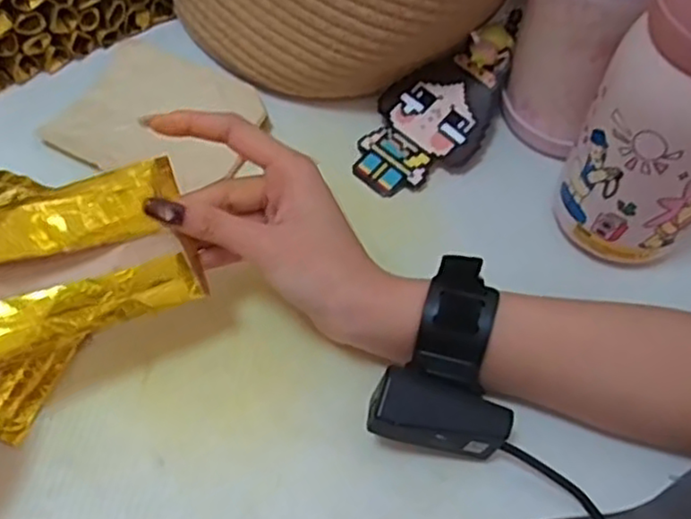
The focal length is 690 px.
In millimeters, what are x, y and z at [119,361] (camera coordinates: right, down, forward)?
(-131, 60, 388)

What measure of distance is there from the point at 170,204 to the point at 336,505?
17.6cm

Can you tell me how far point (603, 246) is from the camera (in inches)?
16.64

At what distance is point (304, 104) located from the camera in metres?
0.50

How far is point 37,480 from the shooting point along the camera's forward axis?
13.55 inches

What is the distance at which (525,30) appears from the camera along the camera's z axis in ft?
1.50

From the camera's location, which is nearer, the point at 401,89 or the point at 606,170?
the point at 606,170

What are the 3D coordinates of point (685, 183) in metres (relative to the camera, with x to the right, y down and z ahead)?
(0.176, -0.037, 0.370)

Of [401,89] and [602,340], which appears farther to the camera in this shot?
[401,89]

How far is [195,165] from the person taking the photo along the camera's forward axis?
0.50 metres

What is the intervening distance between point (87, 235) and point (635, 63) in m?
0.28

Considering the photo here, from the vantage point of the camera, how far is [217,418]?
0.37 metres

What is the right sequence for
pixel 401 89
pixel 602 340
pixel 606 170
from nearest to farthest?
pixel 602 340, pixel 606 170, pixel 401 89

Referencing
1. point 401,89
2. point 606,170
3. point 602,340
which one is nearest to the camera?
point 602,340

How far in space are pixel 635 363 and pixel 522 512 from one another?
0.314 ft

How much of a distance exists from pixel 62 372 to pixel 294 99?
0.808ft

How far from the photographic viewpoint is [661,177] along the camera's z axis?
37.1 cm

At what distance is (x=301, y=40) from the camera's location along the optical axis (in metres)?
0.46

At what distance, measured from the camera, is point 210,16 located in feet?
1.65

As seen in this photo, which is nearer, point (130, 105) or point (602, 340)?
point (602, 340)

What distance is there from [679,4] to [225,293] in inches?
10.60

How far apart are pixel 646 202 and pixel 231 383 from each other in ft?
0.82

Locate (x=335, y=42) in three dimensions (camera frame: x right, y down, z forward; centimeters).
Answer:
(-0.7, -13.1, 45.2)
